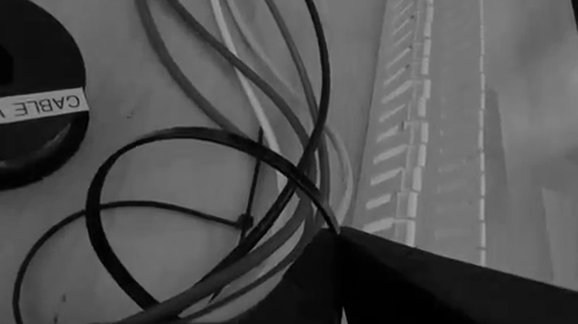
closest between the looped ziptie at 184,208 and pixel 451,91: the looped ziptie at 184,208
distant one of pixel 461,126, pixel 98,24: pixel 461,126
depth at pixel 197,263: 169 mm
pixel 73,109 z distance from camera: 138 mm
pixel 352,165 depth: 227 mm
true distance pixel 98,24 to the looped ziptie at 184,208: 100 mm
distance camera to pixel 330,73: 244 mm
